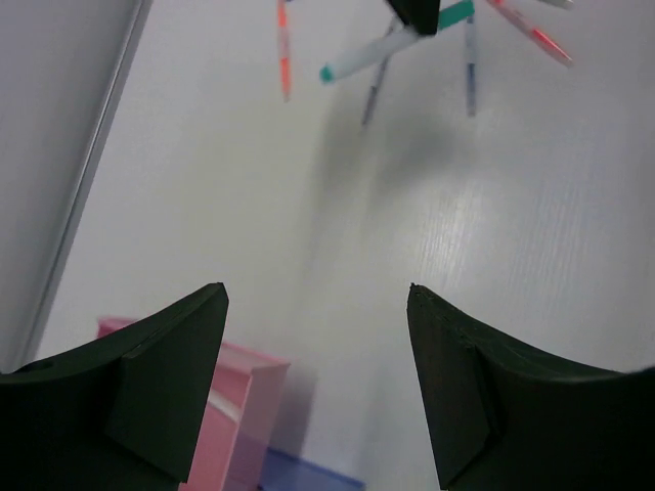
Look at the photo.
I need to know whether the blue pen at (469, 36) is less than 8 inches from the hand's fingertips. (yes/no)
no

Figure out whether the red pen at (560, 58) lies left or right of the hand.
right

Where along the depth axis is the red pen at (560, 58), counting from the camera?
about 15.9 inches

